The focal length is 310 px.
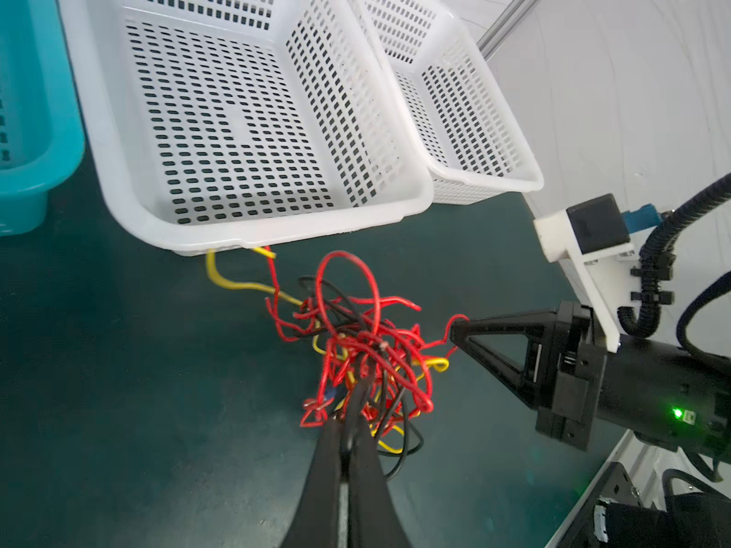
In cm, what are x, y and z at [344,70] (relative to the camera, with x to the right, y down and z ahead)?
(-2.6, -22.5, 35.4)

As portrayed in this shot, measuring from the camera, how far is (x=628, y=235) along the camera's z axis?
7.90 inches

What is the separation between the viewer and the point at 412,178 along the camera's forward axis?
1.010 feet

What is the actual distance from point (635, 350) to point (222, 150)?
0.367 meters

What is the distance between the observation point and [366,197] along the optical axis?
34.8 centimetres

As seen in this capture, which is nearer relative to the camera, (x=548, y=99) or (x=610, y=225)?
(x=610, y=225)

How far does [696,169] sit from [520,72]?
1.151 feet

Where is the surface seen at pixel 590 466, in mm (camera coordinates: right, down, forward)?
(302, 242, 454)

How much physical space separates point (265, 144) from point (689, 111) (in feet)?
2.123

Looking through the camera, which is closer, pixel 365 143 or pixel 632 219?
pixel 632 219

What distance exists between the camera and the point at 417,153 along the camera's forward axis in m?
0.307

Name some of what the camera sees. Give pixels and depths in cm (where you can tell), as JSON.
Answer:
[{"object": "cables", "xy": [361, 350]}, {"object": "white perforated plastic basket", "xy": [286, 231], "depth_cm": 19.7}]

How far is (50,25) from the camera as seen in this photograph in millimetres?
154

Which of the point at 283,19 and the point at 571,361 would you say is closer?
the point at 571,361

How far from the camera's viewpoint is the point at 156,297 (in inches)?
9.07

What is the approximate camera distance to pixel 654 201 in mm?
561

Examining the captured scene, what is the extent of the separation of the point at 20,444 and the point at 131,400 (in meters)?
0.056

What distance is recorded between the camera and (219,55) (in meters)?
0.343
